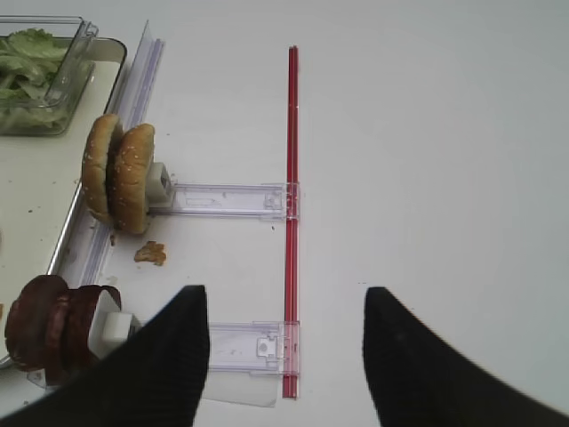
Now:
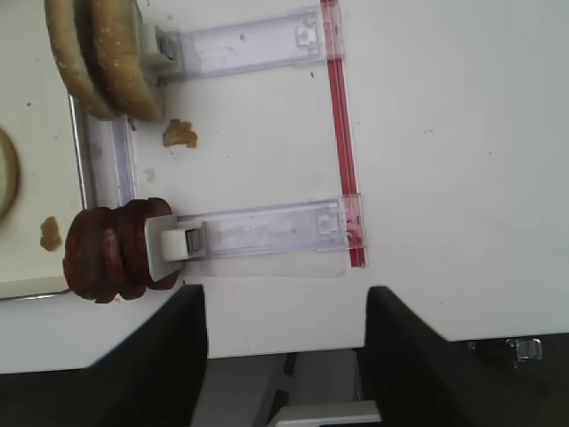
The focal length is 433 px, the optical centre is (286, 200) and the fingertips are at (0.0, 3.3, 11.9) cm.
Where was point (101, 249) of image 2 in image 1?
[49, 310]
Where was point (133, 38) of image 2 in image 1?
[147, 160]
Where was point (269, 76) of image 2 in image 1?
[239, 223]
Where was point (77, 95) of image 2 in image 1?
[88, 183]
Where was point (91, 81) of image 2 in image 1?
[105, 175]
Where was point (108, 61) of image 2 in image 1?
[124, 167]
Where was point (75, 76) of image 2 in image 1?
[95, 167]
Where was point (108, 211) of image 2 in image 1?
[66, 287]
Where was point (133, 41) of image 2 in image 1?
[147, 161]
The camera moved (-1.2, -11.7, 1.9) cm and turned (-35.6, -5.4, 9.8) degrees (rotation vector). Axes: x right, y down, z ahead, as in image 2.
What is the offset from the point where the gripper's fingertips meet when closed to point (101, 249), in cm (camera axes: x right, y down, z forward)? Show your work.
In image 1: (49, 310)
Lens distortion: small
Without the rotation = (49, 310) rotated by (35.6, 5.4, -9.8) degrees = (96, 69)
Disparity in y = 69 − 249 = -180 px
Pixels from centre = 69 − 200 = -131 px
Depth = (focal length × move down − pixels from centre × move ahead) ÷ disparity = (433 × (-11.7) − (-131) × 1.9) ÷ (-180) = (-5066.1 − (-248.9)) ÷ (-180) = -4817.2 ÷ (-180) = 26.8 cm
Right of the camera = (x − centre x) × depth ÷ focal length = (101 − 286) × 26.8 ÷ 433 = -11.5 cm
Down from the camera = (y − centre y) × depth ÷ focal length = (249 − 200) × 26.8 ÷ 433 = 3.0 cm
Offset = (right, down, depth) − fingertips = (-11.5, 3.0, 26.8) − (0.0, 3.3, 11.9) = (-11.5, -0.3, 14.9) cm
Between the fingers? no
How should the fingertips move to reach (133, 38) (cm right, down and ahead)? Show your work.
In image 1: (147, 160)
Lens distortion: small
Without the rotation = (147, 160) rotated by (35.6, 5.4, -9.8) degrees = (126, -134)
Disparity in y = -134 − 38 = -172 px
Pixels from centre = -134 − 200 = -334 px
Depth = (focal length × move down − pixels from centre × move ahead) ÷ disparity = (433 × (-11.7) − (-334) × 1.9) ÷ (-172) = (-5066.1 − (-634.6)) ÷ (-172) = -4431.5 ÷ (-172) = 25.8 cm
Right of the camera ≈ -9.0 cm
Down from the camera ≈ -9.5 cm
Offset = (right, down, depth) − fingertips = (-9.0, -9.5, 25.8) − (0.0, 3.3, 11.9) = (-9.0, -12.8, 13.9) cm
Between the fingers? no
